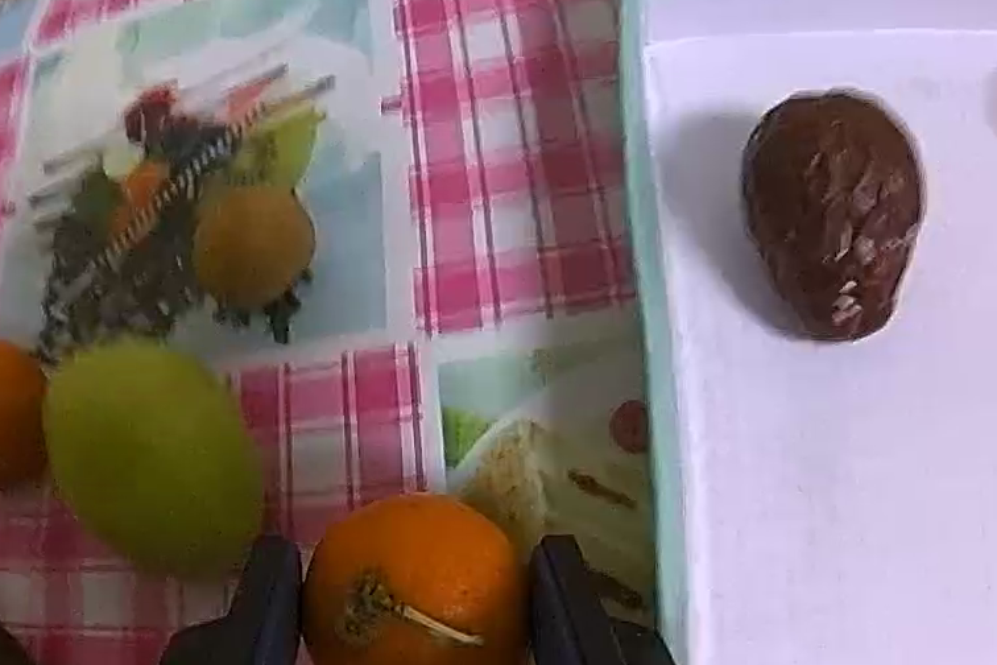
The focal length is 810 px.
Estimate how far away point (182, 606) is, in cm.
15.7
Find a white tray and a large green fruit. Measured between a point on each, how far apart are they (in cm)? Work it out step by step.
White tray: at (897, 525), depth ≈ 12.1 cm
Large green fruit: at (157, 466), depth ≈ 13.8 cm
Offset across the image ≈ 13.1 cm
Depth offset = 13.8 − 12.1 = 1.7 cm
Straight-line distance = √(offset across the image² + depth offset²) = √(13.1² + 1.7²) = 13.2 cm
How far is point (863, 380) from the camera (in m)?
0.132
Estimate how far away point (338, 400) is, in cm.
16.4
